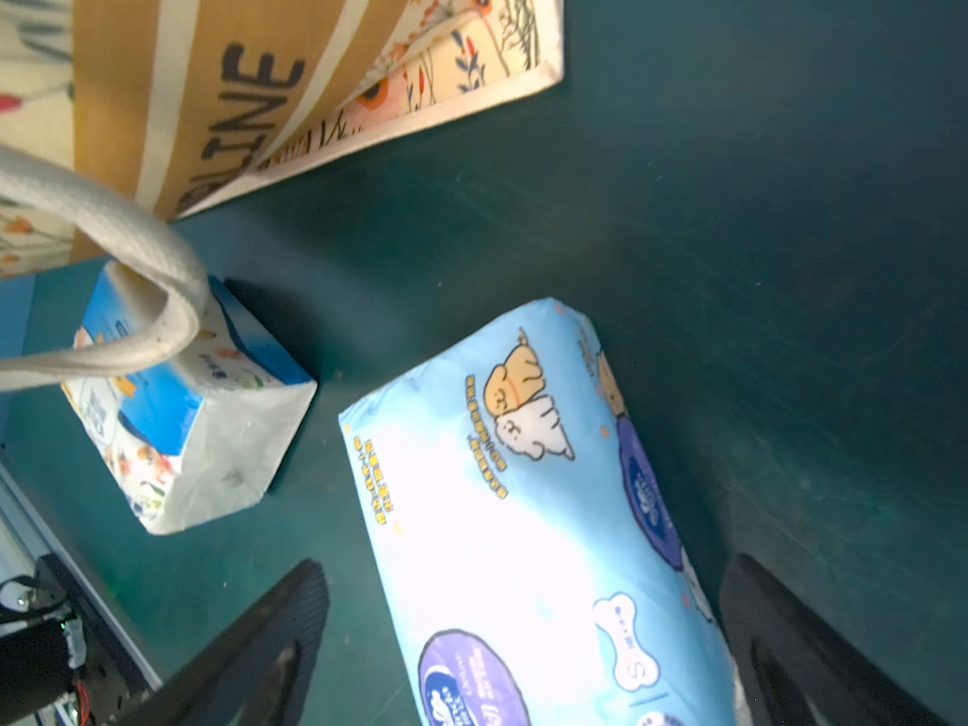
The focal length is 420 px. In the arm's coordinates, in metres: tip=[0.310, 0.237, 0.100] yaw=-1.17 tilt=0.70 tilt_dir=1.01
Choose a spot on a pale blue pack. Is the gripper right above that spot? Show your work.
Pale blue pack: at (531, 513)
Going straight down, the gripper lands at: (558, 552)
Gap right in the picture ≈ -0.008 m
Gap up in the picture ≈ 0.009 m
Picture right, in the arm's axes = (cos(yaw), sin(yaw)) = (cos(-1.17), sin(-1.17)) = (0.390, -0.921)
Picture up, in the arm's axes = (-sin(yaw), cos(yaw)) = (0.921, 0.390)
Move = gap right * picture right + gap up * picture up = -0.008 * (0.390, -0.921) + 0.009 * (0.921, 0.390) = (0.005, 0.011) m
New position = tip + move = (0.310, 0.237) + (0.005, 0.011) = (0.315, 0.248) m
Length of the move = sqrt(0.005^2 + 0.011^2) = 0.012 m
Lined up (within 0.02 m)? 0.012 < 0.02, so yes
